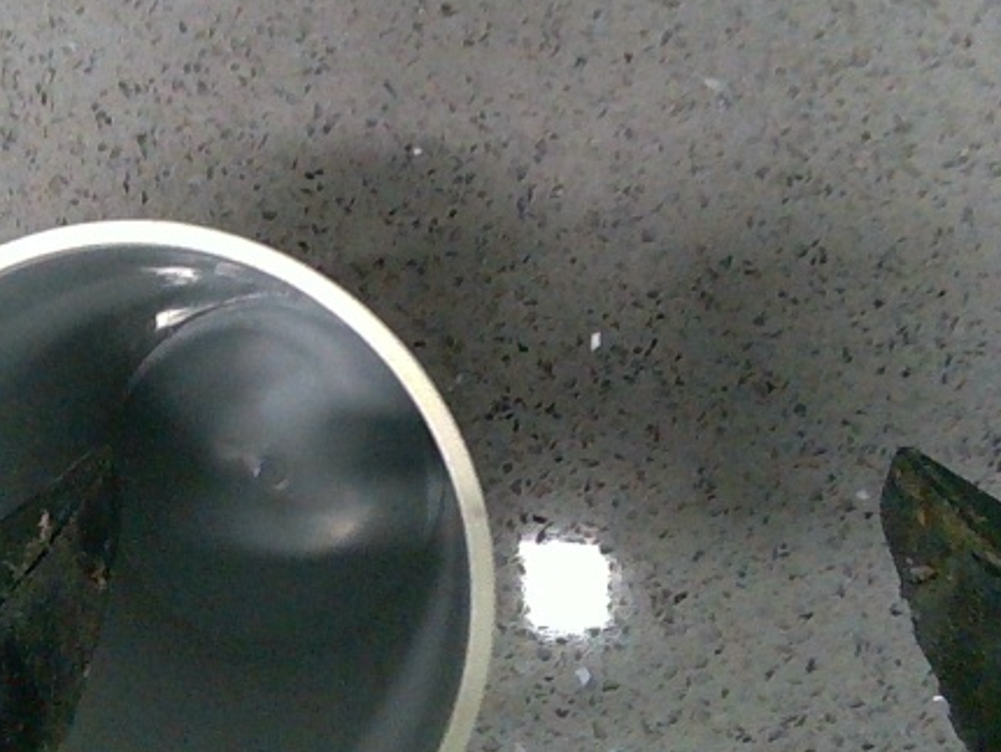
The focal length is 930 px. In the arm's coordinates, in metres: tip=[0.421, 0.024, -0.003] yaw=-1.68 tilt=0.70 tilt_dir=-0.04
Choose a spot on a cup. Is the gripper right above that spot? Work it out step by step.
Cup: pixel (266, 466)
Going straight down, the gripper lands at: (481, 472)
Gap right in the image ≈ -0.042 m
Gap up in the image ≈ -0.005 m
Image right, in the arm's axes = (cos(yaw), sin(yaw)) = (cos(-1.68), sin(-1.68)) = (-0.109, -0.994)
Image up, in the arm's axes = (-sin(yaw), cos(yaw)) = (0.994, -0.109)
Move = gap right * image right + gap up * image up = -0.042 * (-0.109, -0.994) + (-0.005) * (0.994, -0.109) = (0.000, 0.042) m
New position = tip + move = (0.421, 0.024) + (0.000, 0.042) = (0.421, 0.066) m
Distance to move = sqrt(0.000^2 + 0.042^2) = 0.042 m
Lined up (within 0.02 m)? 0.042 >= 0.02, so no
